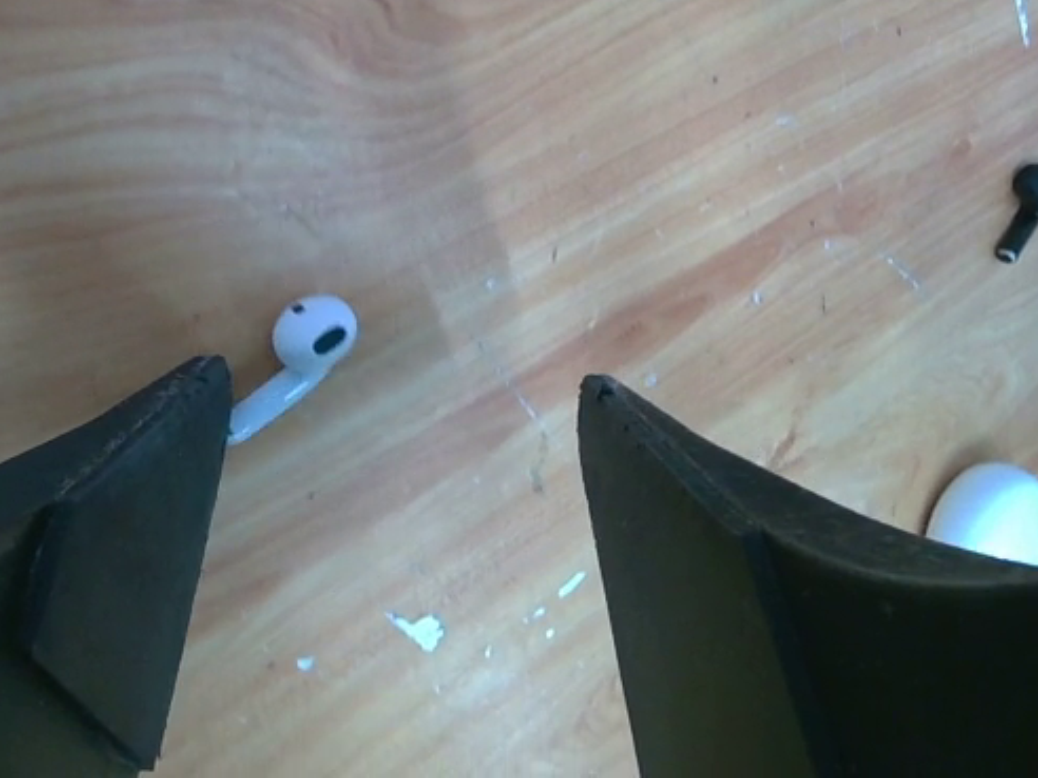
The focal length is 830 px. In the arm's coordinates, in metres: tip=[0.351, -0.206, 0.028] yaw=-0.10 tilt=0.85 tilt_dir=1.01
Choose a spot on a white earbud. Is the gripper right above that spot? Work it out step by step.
White earbud: at (317, 325)
Going straight down, the gripper lands at: (355, 359)
Error right in the image ≈ -0.013 m
Error up in the image ≈ 0.011 m
Image right, in the arm's axes = (cos(yaw), sin(yaw)) = (cos(-0.10), sin(-0.10)) = (0.995, -0.100)
Image up, in the arm's axes = (-sin(yaw), cos(yaw)) = (0.100, 0.995)
Move = error right × image right + error up × image up = -0.013 × (0.995, -0.100) + 0.011 × (0.100, 0.995) = (-0.012, 0.012) m
Target = tip + move = (0.351, -0.206) + (-0.012, 0.012) = (0.339, -0.194) m
Length of the move = √((-0.012)² + 0.012²) = 0.017 m
Lined up (within 0.02 m)? 0.017 < 0.02, so yes
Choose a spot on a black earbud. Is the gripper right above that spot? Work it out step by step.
Black earbud: at (1026, 220)
Going straight down, the gripper lands at: (355, 359)
Error right in the image ≈ 0.236 m
Error up in the image ≈ 0.027 m
Image right, in the arm's axes = (cos(yaw), sin(yaw)) = (cos(-0.10), sin(-0.10)) = (0.995, -0.100)
Image up, in the arm's axes = (-sin(yaw), cos(yaw)) = (0.100, 0.995)
Move = error right × image right + error up × image up = 0.236 × (0.995, -0.100) + 0.027 × (0.100, 0.995) = (0.238, 0.003) m
Target = tip + move = (0.351, -0.206) + (0.238, 0.003) = (0.589, -0.203) m
Length of the move = √(0.238² + 0.003²) = 0.238 m
Lined up (within 0.02 m)? 0.238 ≥ 0.02, so no
